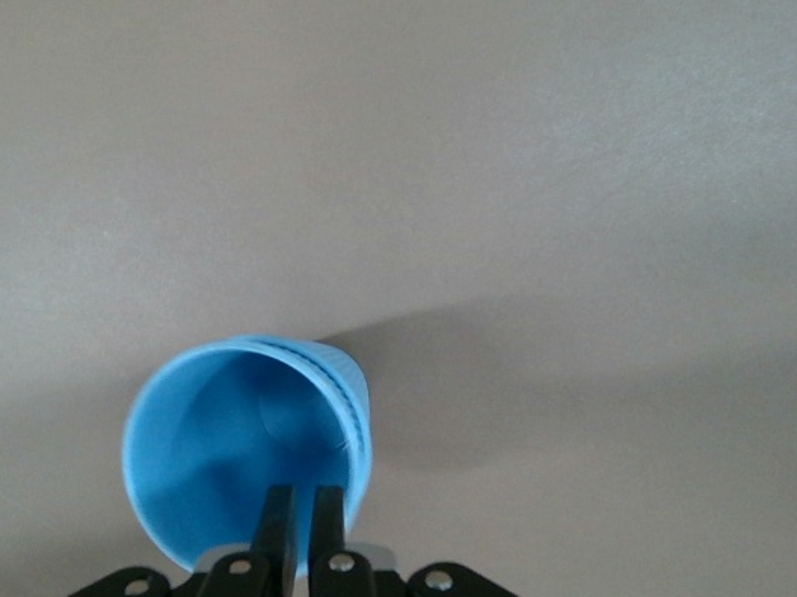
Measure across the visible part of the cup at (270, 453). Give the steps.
Actual size ≈ 8.2 cm
Endpoints: (122, 448), (370, 458)
Size in pixels = sqrt((370 - 122)^2 + (458 - 448)^2) = 248 px
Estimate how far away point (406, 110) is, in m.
0.298
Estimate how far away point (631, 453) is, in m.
0.294
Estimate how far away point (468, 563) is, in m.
0.316
